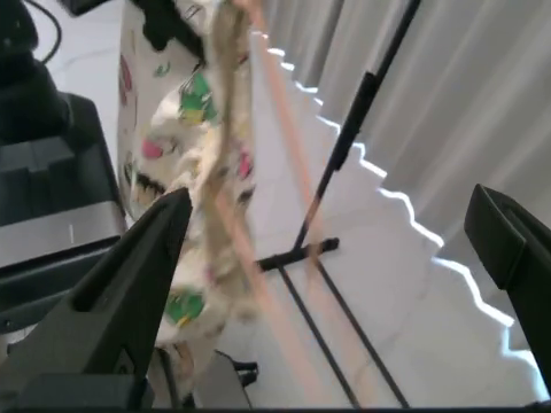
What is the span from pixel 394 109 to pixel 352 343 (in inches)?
37.55

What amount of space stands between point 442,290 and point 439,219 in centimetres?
27.8

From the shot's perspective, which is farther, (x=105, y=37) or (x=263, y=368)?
(x=105, y=37)

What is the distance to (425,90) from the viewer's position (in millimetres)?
1372

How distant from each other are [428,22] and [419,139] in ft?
1.39

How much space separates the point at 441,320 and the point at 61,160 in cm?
128.7

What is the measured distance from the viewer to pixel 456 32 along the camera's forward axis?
1.21 m

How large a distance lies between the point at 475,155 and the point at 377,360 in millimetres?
770

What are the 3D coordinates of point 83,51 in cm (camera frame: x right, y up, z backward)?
(-94.9, 77.2, -189.9)

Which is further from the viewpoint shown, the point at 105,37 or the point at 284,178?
the point at 105,37

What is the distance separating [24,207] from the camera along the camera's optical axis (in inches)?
16.47

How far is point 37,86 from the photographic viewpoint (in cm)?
44.4

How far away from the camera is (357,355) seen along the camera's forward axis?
1.16 metres

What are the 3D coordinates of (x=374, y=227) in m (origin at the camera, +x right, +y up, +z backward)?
(0.418, -0.089, -1.532)

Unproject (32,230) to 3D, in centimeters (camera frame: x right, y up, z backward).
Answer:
(-25.1, -2.5, -40.0)

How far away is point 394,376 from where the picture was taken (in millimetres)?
1137

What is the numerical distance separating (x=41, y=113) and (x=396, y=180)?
1396 millimetres

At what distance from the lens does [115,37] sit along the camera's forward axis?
6.672ft

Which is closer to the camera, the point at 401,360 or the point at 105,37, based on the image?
the point at 401,360

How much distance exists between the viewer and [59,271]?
15.18 inches

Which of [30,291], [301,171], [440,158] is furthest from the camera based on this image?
[301,171]

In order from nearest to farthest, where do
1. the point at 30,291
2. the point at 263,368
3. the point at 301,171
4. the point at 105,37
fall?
the point at 30,291
the point at 263,368
the point at 301,171
the point at 105,37

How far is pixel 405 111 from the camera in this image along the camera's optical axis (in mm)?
1476
